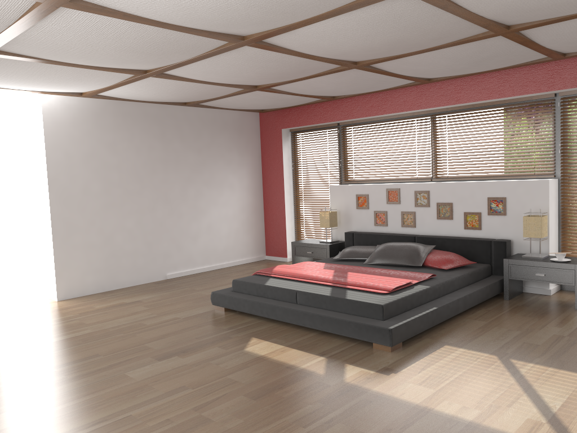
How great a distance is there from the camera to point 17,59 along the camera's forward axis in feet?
13.0

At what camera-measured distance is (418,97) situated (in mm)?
6159

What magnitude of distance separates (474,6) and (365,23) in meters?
0.69

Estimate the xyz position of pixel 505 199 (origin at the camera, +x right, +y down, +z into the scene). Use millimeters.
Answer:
(2353, -187, 5427)

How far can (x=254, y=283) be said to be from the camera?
4945 millimetres

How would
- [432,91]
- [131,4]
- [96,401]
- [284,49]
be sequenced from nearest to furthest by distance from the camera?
[131,4] → [96,401] → [284,49] → [432,91]

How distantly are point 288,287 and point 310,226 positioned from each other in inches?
126

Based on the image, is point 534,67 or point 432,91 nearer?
point 534,67

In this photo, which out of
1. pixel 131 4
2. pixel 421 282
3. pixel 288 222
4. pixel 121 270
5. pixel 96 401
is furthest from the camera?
pixel 288 222

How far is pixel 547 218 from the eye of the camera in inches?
203

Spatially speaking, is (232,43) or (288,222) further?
(288,222)

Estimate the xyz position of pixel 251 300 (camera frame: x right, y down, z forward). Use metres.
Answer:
(-0.36, 0.80, 4.77)

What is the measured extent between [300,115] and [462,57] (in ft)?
11.1

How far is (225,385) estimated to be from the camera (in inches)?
128

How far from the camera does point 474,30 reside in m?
3.75

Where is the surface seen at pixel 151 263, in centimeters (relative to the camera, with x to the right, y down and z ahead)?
(-186, 64, 679)

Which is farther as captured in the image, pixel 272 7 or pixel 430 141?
pixel 430 141

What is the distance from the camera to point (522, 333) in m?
4.04

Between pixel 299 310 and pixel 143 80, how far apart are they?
9.11 feet

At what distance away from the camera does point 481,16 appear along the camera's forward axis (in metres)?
3.39

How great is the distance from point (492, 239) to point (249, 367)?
3.22 m

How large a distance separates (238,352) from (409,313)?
4.66 feet

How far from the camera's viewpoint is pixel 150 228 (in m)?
6.77
